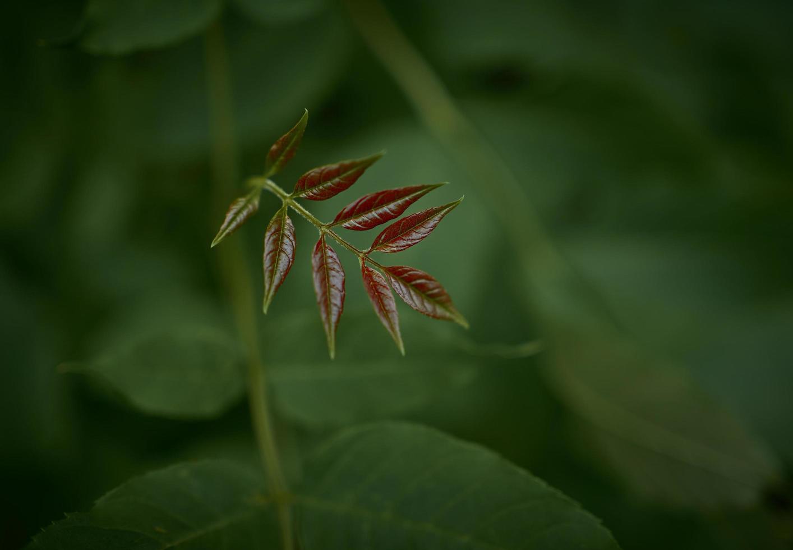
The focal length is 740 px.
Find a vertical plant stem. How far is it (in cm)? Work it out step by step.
Location: (241, 271)
Opposite edges: (210, 30), (285, 549)
Size in pixels = √((285 − 210)² + (549 − 30)²) = 524 px
Real size ≈ 21.5 cm
Depth = focal length × real size / size in pixels = 740 × 21.5 / 524 = 30.4 cm
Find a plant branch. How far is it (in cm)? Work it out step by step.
Location: (312, 219)
Opposite edges: (254, 178), (384, 268)
Size in pixels = √((384 − 254)² + (268 − 178)²) = 158 px
Real size ≈ 4.1 cm
Depth = focal length × real size / size in pixels = 740 × 4.1 / 158 = 19.2 cm
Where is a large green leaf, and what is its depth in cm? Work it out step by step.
Location: (431, 496)
Opposite edges: (305, 480), (610, 535)
Size in pixels = √((610 − 305)² + (535 − 480)²) = 310 px
Real size ≈ 9.2 cm
Depth = focal length × real size / size in pixels = 740 × 9.2 / 310 = 22.0 cm
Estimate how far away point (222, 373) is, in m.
0.27
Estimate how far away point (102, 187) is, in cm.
34.2
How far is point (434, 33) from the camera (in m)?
0.39
